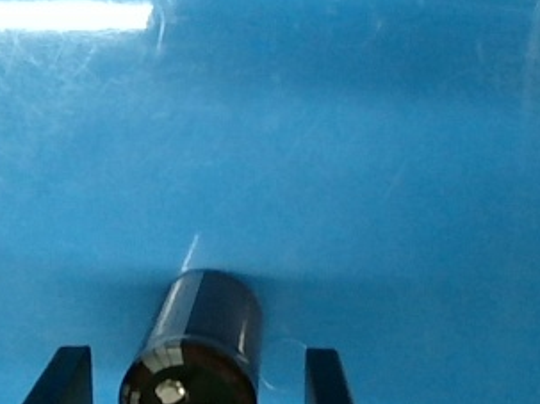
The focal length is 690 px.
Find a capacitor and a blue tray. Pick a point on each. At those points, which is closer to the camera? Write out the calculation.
Capacitor: pixel (188, 394), depth ~ 14.5 cm
Blue tray: pixel (2, 73), depth ~ 18.3 cm
Compare the depths: 14.5 < 18.3
Answer: capacitor
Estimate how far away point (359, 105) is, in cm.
18.0
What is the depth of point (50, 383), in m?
0.140
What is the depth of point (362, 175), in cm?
18.3
